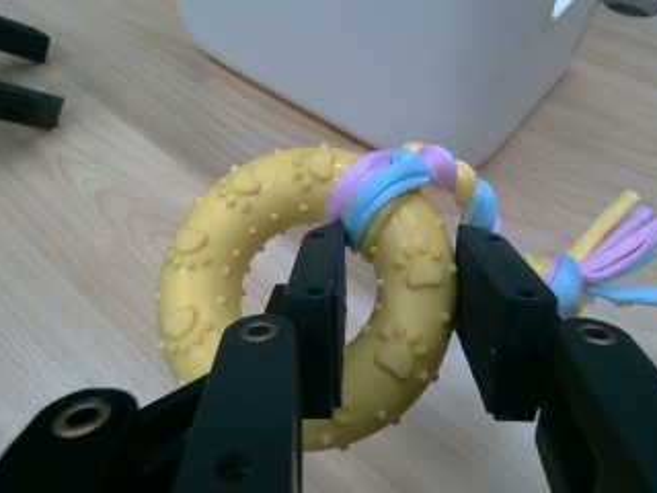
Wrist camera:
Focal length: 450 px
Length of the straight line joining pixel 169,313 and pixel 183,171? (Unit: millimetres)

Around 194 millimetres.

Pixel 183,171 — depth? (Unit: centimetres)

Around 27.9 centimetres.

